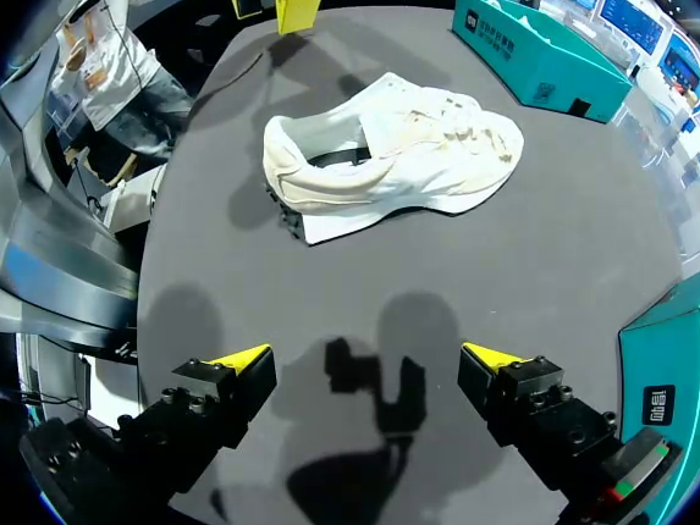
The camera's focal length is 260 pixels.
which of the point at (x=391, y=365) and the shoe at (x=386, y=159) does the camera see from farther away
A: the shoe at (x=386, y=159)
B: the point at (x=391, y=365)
B: the point at (x=391, y=365)
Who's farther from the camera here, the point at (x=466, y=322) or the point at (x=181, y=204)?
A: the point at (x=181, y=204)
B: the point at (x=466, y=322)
A: the point at (x=181, y=204)
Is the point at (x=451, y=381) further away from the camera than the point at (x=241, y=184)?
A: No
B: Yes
A: No
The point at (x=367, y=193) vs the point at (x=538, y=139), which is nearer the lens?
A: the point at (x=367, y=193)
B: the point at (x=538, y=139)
A: the point at (x=367, y=193)
